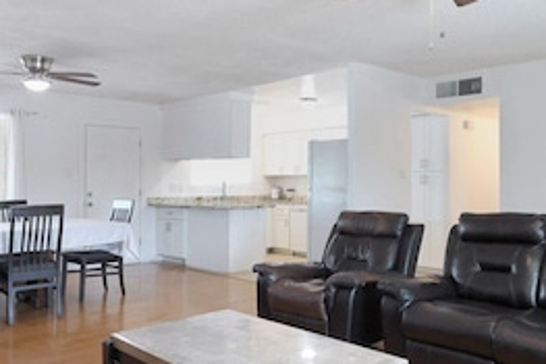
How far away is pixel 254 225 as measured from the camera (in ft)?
23.8

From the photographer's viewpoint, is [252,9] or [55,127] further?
[55,127]

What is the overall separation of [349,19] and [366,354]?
2643 millimetres

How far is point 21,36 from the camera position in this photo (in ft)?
15.2

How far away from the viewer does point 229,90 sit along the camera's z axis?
7.14 meters

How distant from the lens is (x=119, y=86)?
6924mm

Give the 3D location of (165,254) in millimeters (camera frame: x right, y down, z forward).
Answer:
(-1535, 1077, 8180)

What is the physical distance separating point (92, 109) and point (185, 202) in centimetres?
183

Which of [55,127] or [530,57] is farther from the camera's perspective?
[55,127]

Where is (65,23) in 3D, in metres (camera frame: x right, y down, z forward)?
(-1.54, -1.21, 4.26)

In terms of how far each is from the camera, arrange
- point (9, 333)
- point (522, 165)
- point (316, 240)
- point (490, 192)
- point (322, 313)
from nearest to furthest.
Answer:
point (322, 313), point (9, 333), point (522, 165), point (316, 240), point (490, 192)

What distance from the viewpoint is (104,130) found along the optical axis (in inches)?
311

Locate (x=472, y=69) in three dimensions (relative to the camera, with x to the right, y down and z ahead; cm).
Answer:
(220, -122, 548)

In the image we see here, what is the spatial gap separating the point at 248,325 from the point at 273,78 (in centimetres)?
403

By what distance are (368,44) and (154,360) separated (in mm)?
3366

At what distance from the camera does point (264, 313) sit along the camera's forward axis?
13.2 feet

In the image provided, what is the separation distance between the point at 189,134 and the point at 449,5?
4994 millimetres

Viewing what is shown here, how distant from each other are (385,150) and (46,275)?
3442mm

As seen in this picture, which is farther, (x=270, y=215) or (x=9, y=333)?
(x=270, y=215)

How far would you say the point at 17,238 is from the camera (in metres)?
4.76

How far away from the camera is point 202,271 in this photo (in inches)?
284

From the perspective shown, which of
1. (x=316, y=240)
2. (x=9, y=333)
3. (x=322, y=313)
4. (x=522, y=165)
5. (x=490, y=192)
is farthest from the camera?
(x=490, y=192)

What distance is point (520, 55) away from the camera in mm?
4779
